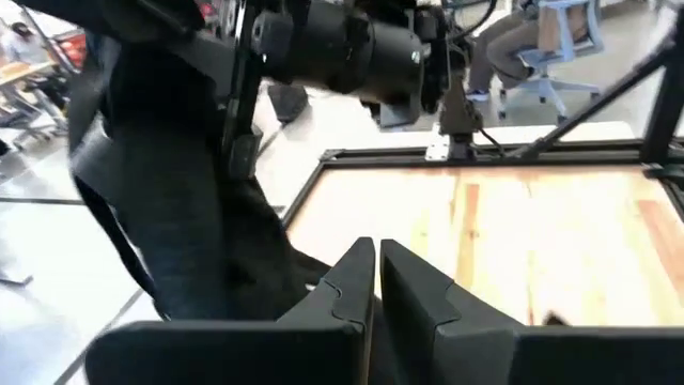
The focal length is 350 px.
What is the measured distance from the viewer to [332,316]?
0.199ft

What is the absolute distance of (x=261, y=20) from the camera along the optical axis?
0.19 meters

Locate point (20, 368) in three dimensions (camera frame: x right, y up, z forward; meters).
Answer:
(-1.730, -0.925, 1.839)

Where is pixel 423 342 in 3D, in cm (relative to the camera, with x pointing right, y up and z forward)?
(1.5, -2.8, 6.5)

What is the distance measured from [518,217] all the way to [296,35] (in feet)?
1.99

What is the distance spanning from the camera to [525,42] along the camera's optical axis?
2240 millimetres

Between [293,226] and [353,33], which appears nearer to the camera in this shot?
[353,33]

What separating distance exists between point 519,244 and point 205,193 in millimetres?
567

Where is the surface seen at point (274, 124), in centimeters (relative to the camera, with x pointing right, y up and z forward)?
(-74.0, 74.4, 364.2)

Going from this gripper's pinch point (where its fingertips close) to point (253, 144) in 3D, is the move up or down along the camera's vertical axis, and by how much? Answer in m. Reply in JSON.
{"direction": "up", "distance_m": 0.053}

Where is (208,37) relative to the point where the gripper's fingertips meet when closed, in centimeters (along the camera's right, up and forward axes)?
(-8.4, 10.5, 7.8)

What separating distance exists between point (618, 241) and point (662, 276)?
0.08 metres

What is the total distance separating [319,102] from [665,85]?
11.373 ft

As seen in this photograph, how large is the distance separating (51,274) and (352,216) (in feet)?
9.02

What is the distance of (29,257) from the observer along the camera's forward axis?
2709 mm

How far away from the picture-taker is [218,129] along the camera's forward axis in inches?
8.99

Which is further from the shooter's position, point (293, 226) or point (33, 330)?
point (33, 330)

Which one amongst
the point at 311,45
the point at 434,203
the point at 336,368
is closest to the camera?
the point at 336,368

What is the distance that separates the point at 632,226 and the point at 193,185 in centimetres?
69.2

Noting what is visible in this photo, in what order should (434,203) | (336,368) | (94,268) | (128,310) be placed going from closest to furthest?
(336,368)
(434,203)
(128,310)
(94,268)

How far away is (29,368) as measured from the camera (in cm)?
182.4

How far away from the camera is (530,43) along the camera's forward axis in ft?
7.39

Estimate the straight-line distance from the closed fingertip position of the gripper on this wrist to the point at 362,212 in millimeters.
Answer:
686

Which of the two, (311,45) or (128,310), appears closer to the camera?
(311,45)

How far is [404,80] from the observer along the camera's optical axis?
0.25 metres

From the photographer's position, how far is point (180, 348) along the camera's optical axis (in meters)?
0.03

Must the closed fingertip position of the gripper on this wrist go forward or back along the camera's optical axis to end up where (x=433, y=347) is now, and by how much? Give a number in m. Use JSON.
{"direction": "back", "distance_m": 0.049}
